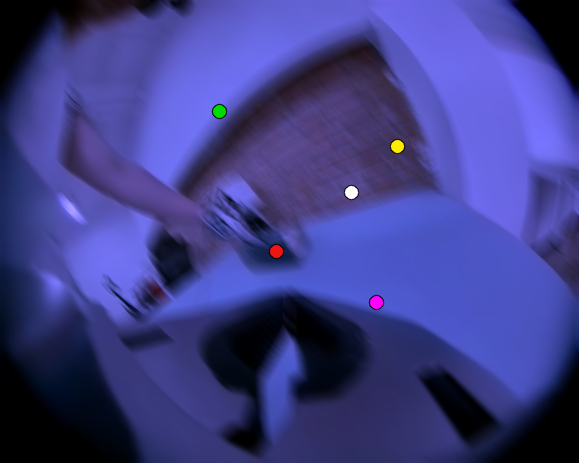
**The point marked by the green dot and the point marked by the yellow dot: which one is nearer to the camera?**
the point marked by the yellow dot

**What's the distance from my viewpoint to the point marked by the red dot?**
36.5 cm

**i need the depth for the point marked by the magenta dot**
16.3 cm

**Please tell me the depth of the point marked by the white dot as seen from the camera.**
56.0 cm

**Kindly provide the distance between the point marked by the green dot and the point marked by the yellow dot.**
81.0 cm

